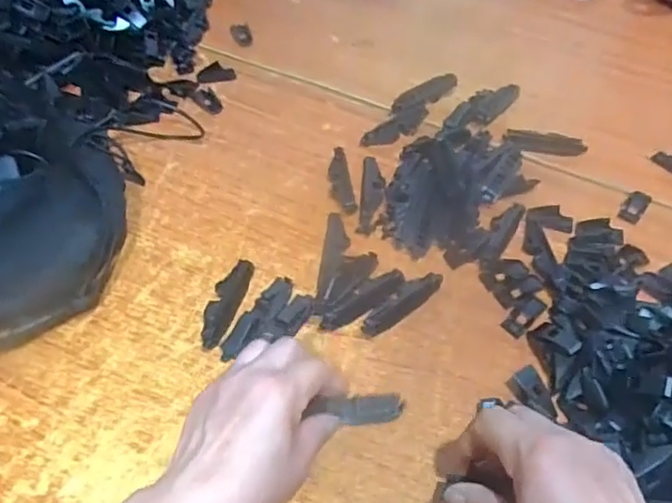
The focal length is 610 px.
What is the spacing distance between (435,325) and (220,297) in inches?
6.73

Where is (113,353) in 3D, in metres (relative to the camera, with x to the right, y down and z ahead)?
(-0.166, 0.076, 0.468)

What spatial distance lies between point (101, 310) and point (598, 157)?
480mm

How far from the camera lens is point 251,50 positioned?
2.383 feet

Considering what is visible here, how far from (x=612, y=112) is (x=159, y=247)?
1.632ft

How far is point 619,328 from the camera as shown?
18.04 inches

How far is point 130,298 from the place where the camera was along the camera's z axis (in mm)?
499

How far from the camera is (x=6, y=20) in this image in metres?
0.640

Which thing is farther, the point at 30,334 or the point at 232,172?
the point at 232,172

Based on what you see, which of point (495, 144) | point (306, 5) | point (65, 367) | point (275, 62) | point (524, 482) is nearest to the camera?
point (524, 482)

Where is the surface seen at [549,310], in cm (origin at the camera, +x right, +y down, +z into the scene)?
(17.2, 4.7, 48.4)

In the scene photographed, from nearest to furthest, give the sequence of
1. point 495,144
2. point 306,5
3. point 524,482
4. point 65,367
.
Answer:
point 524,482 < point 65,367 < point 495,144 < point 306,5

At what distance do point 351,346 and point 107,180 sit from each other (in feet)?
0.800

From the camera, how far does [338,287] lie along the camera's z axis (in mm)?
481

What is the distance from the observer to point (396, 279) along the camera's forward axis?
500 millimetres

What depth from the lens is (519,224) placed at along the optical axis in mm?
548

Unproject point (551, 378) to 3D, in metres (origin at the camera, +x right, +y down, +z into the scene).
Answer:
(0.160, 0.095, 0.447)

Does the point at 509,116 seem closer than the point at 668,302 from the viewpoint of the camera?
No

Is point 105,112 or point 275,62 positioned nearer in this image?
point 105,112

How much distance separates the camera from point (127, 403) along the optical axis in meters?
0.442

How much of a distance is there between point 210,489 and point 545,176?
1.359ft

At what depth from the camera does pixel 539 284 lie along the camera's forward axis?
1.651ft

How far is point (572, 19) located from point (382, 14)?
0.802 feet
